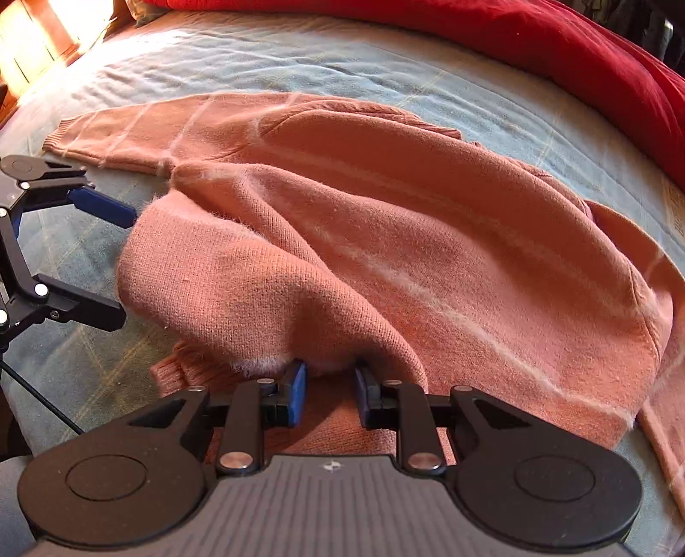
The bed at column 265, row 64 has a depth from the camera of fourteen inches.
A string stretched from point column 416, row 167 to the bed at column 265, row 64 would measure thirteen inches.
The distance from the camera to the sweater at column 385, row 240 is seven inches.
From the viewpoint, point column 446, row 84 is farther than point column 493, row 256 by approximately five inches.
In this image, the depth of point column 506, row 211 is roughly seven inches.
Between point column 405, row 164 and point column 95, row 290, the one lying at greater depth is point column 95, row 290.
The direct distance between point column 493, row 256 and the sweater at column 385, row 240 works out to three inches.
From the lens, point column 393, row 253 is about seven inches away.
